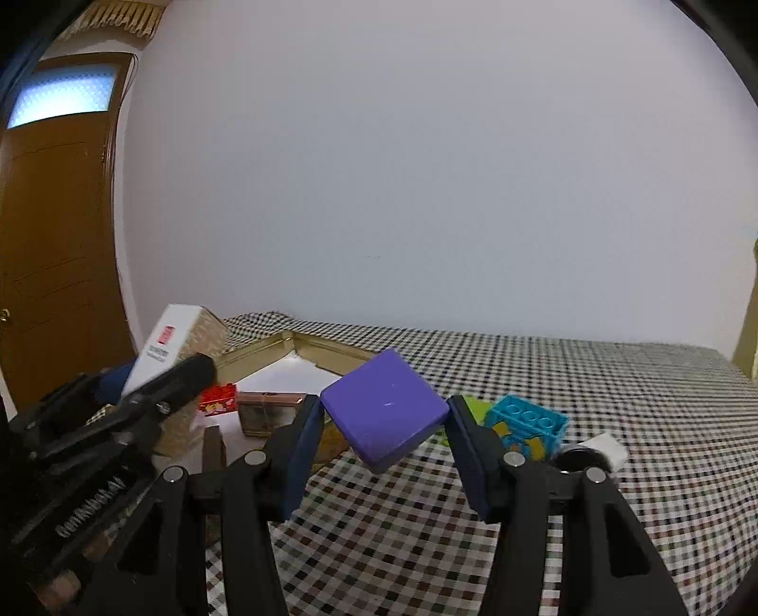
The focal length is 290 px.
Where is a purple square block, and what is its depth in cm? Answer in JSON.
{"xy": [385, 409], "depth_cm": 10.7}
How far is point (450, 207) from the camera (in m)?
0.37
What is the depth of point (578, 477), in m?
0.06
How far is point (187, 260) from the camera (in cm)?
62.1
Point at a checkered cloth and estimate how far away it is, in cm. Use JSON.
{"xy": [398, 542], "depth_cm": 12.9}
